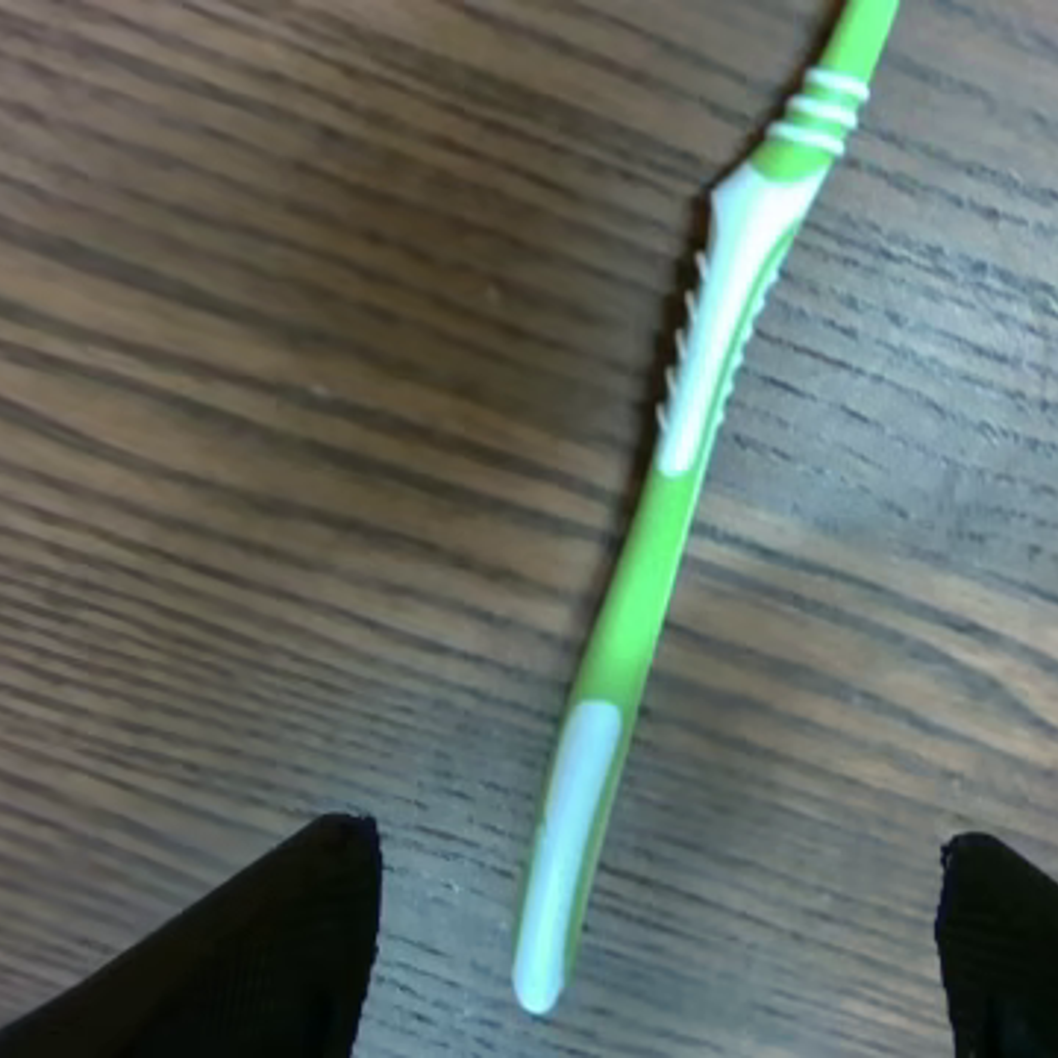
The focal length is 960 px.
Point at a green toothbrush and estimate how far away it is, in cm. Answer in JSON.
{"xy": [765, 192], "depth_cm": 11.7}
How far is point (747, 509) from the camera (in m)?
0.133
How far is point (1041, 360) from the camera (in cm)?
12.9
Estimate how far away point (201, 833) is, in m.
0.140
